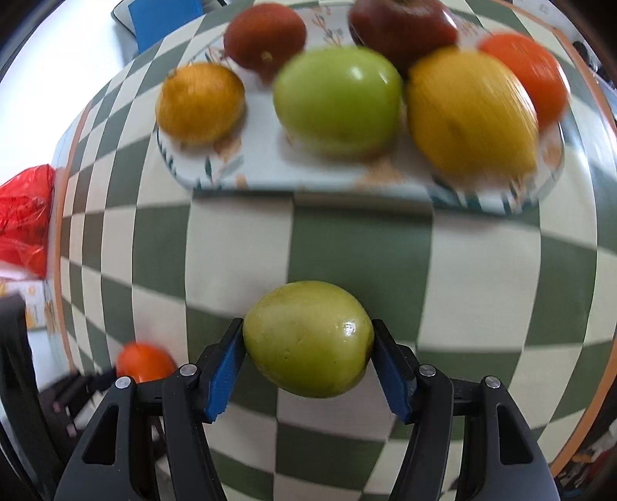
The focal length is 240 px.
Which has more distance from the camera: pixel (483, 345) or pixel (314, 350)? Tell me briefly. Looks like pixel (483, 345).
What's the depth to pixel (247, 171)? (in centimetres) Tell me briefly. Approximately 12.3cm.
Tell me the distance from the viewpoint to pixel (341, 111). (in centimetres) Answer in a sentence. That's 8.1cm.
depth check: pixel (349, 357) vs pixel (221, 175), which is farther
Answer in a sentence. Pixel (221, 175) lies farther out.
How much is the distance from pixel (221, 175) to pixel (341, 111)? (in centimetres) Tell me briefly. Estimated: 7.8cm.
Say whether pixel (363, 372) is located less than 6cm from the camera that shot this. Nope.
